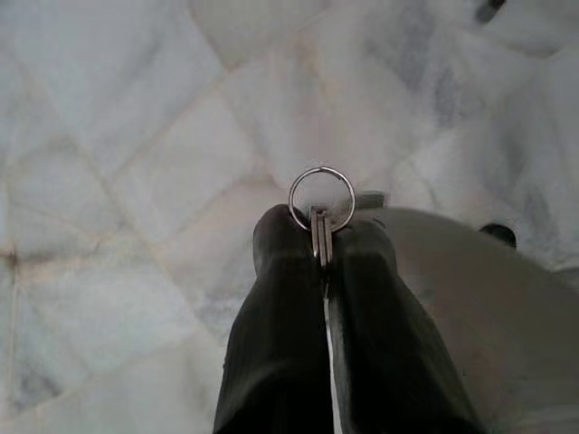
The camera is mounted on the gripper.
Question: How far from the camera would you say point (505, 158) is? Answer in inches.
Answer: 23.0 in.

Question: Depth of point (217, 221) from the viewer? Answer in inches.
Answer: 24.8 in.

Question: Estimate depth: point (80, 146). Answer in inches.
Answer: 25.0 in.

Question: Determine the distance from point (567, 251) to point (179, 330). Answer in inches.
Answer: 27.0 in.

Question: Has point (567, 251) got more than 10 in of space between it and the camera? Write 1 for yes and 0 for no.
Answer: 1

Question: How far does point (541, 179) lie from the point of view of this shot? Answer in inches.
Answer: 23.0 in.

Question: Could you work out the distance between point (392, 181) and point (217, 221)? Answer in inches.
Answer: 12.0 in.

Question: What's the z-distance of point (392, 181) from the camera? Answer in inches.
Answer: 23.6 in.

